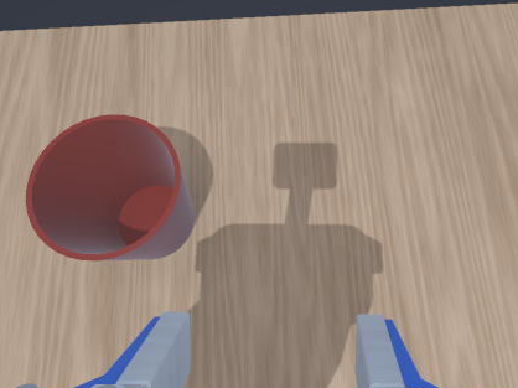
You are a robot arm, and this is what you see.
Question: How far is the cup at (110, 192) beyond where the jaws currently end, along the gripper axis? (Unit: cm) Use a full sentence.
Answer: The along-axis distance from the fingertips to the cup at (110, 192) works out to 19 cm.

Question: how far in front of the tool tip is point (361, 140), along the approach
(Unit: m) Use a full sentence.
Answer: Only counting the approach direction, point (361, 140) is forward of the fingertip plane by 0.24 m.

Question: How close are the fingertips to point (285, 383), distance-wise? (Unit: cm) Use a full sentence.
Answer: Point (285, 383) lies roughly 21 cm from the fingertips.

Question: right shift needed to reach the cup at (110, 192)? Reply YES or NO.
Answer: NO.

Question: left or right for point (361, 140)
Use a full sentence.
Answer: For alignment with point (361, 140), the direction of travel is right.

